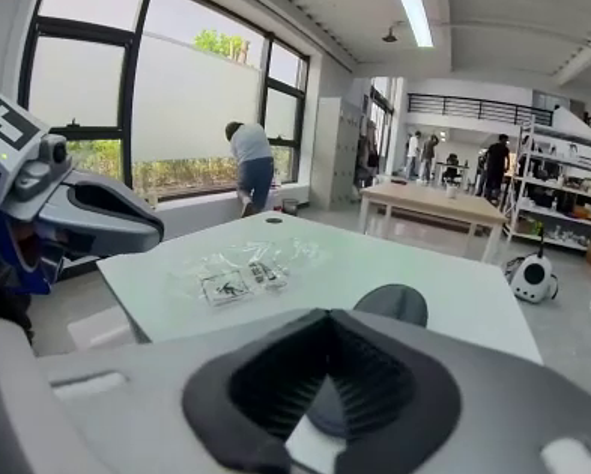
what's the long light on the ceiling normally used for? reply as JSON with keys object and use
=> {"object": "ceiling light", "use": "lighting up the room"}
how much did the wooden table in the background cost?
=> Can't tell, a photo doesn't show what the table cost.
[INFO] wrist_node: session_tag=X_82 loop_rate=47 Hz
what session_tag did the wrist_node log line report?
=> The session_tag in the log line is X_82.
What distance separates the point at pixel <242, 264> from the spot at pixel <369, 66> in meters? Roughly is fine.
=> ~4.8m
Checking: how far is the footwear at pixel <390, 303> from my camera right now in meters? Roughly is fine.
=> ~0.3m
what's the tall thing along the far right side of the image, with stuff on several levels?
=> It's a white shelving rack with assorted items on its shelves.
